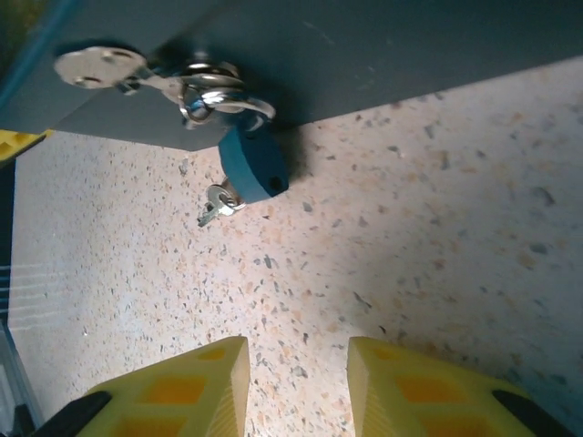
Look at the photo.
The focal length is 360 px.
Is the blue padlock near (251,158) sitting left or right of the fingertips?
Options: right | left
left

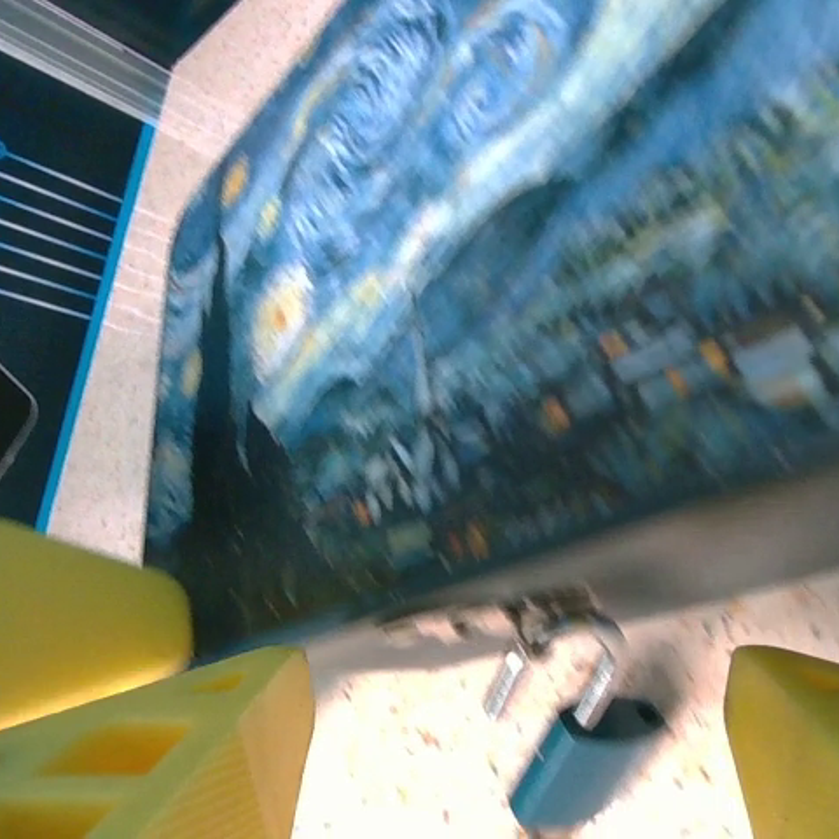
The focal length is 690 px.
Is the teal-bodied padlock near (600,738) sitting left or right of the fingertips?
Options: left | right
right

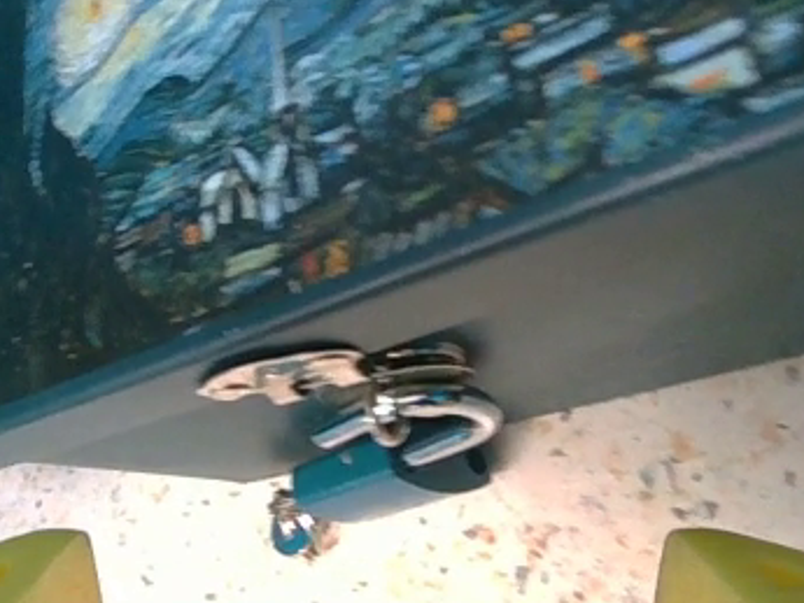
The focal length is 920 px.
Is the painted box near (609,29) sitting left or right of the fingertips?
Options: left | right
right

